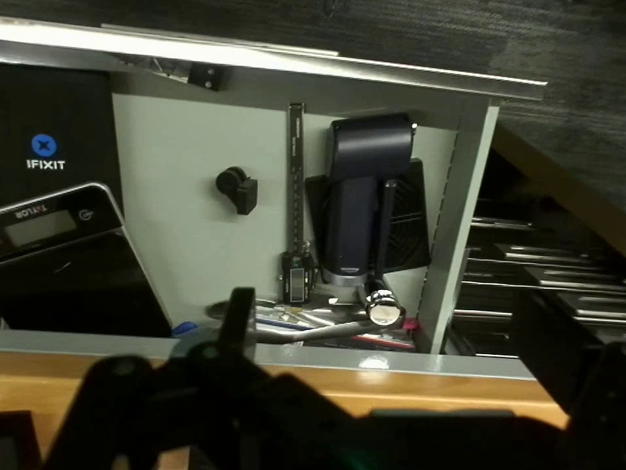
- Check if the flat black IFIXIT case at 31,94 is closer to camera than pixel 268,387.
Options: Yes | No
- No
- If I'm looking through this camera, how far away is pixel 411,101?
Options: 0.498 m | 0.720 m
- 0.498 m
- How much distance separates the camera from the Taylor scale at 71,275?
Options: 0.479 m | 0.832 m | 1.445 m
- 0.479 m
